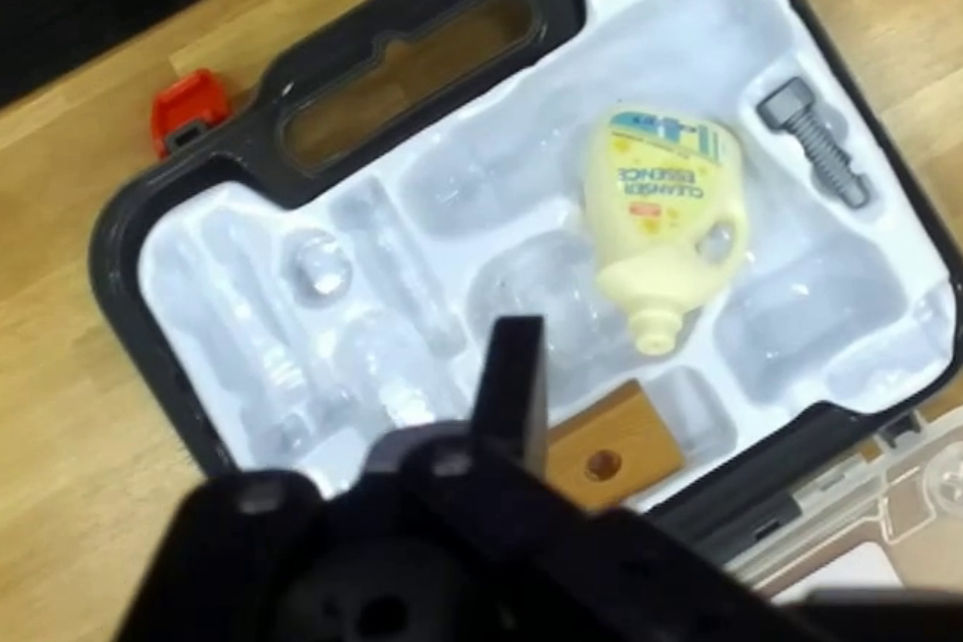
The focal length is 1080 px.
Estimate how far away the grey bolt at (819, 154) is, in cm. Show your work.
True span: about 5.5 cm
Opposite edges: (775, 88), (855, 208)
Apparent span = sqrt((855 - 775)^2 + (208 - 88)^2) = 144 px
Depth = focal length * true span / apparent span = 1080 * 5.5 / 144 = 41.2 cm
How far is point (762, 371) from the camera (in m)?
0.41
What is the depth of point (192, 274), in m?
0.39
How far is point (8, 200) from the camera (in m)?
0.42
